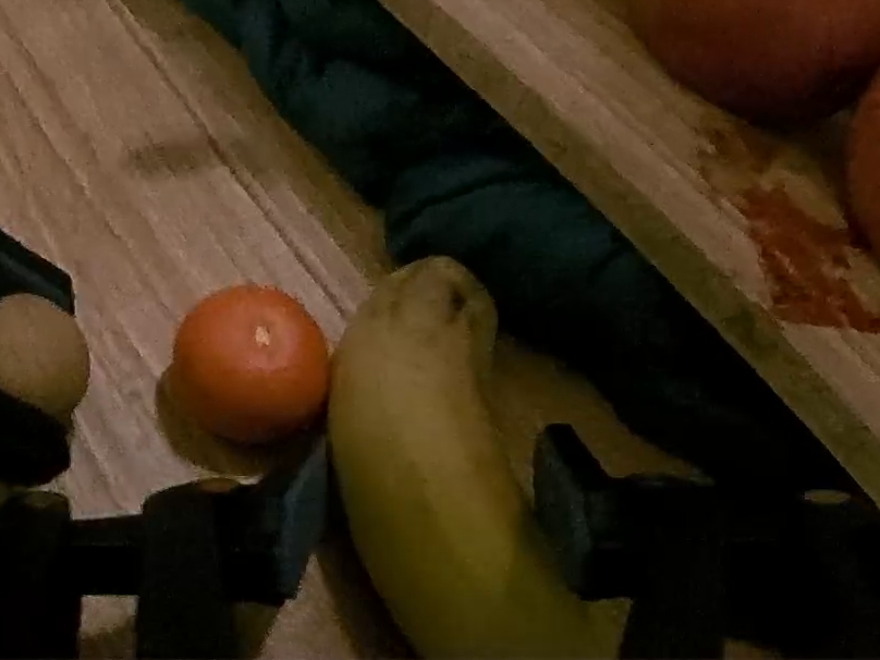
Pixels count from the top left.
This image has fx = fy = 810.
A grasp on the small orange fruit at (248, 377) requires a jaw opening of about 0.033 meters.
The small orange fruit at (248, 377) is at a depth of 0.155 meters.
